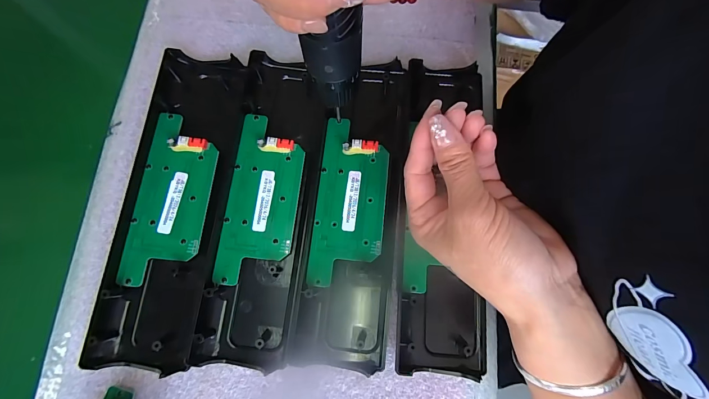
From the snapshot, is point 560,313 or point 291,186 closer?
point 560,313

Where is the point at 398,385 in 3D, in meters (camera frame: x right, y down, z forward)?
(0.032, 0.135, 0.227)

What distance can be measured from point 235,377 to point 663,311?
0.255 m

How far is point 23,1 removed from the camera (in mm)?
405

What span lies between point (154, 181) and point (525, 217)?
0.887 ft

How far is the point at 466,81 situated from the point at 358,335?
0.234 metres

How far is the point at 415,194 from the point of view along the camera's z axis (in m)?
0.195

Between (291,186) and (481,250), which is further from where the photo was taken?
(291,186)

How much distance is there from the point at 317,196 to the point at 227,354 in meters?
0.133

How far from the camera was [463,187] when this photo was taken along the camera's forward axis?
168 millimetres

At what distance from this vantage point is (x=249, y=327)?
0.768 ft

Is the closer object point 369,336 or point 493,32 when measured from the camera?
point 369,336

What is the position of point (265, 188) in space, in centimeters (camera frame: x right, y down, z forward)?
(-7.1, -0.9, 25.0)

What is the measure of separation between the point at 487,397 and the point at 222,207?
24.7cm

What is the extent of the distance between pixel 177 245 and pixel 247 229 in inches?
2.08

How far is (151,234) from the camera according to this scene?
0.239 metres

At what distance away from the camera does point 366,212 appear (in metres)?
0.247

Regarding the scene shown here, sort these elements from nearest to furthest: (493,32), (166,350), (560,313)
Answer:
1. (560,313)
2. (166,350)
3. (493,32)

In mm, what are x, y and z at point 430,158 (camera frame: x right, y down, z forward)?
(46, -25, 191)

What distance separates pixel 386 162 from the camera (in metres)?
0.257

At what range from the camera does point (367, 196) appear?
0.819 ft

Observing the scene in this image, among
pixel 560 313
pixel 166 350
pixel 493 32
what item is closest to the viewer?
pixel 560 313

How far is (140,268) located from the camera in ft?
0.769
